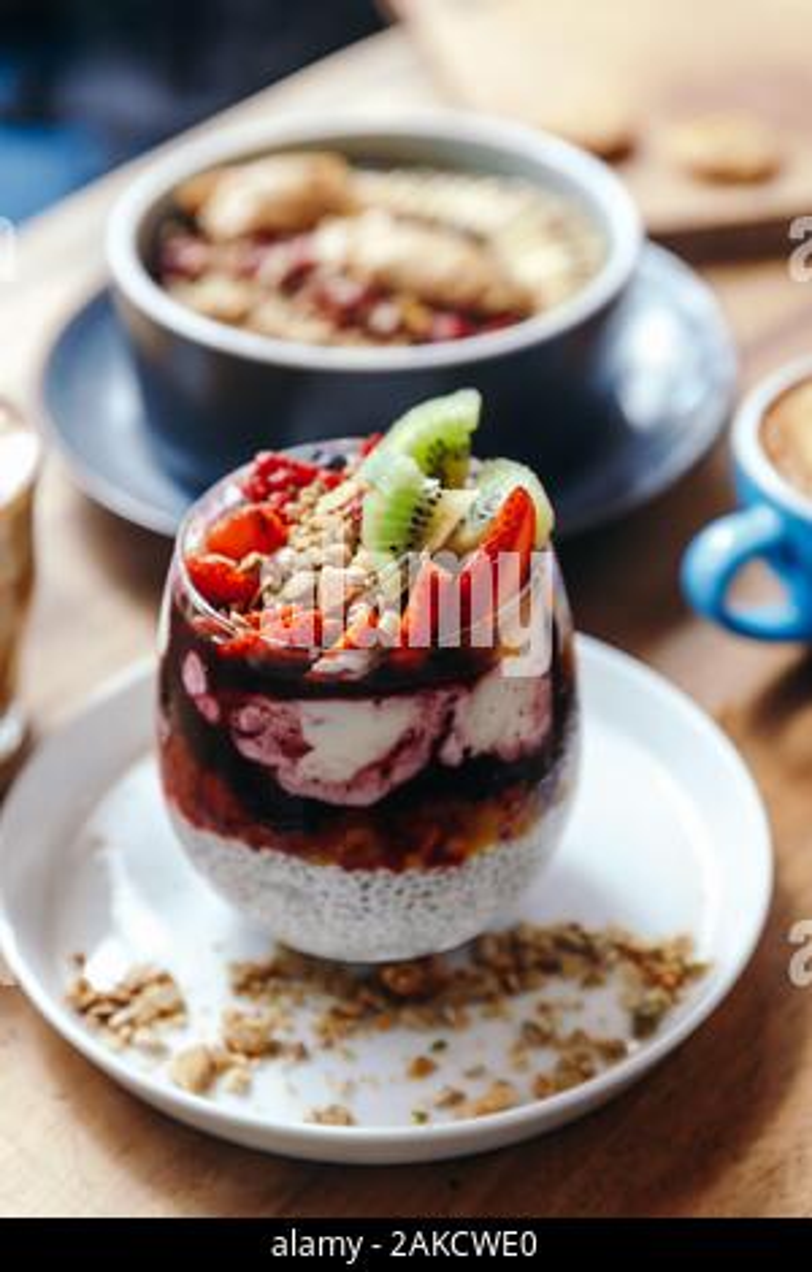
Relative to the camera, the kiwi slice seen at (431, 439) sits at a depth of 65.3cm.
From the lens, the black bowl seen at (347, 382) is about 80.5cm away.
The black bowl seen at (347, 382) lies at a distance from the kiwi slice seen at (431, 439) of about 15.5cm.
Relative to the camera, the layered dessert in glass sits at a depth of 62.9cm.
The strawberry slice seen at (499, 558) appears at a camera distance of 63.3cm.
Straight-line distance, the layered dessert in glass seen at (372, 688) to the strawberry slice seen at (499, 558): 3.9cm.
A straight line from the point at (20, 932) to the point at (805, 918) would be 18.8cm long.
Relative to the camera, the point at (161, 945) sits at a depth of 70.5cm.
